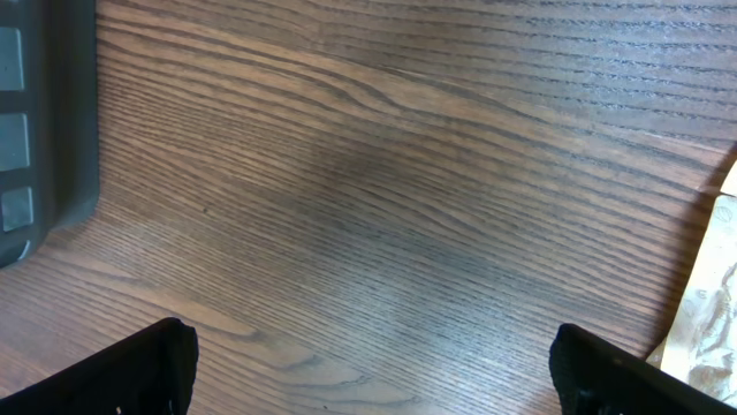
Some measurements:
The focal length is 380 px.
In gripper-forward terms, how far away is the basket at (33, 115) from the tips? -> 10.8 cm forward.
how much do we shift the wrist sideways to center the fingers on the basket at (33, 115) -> From here, 16.0 cm left.
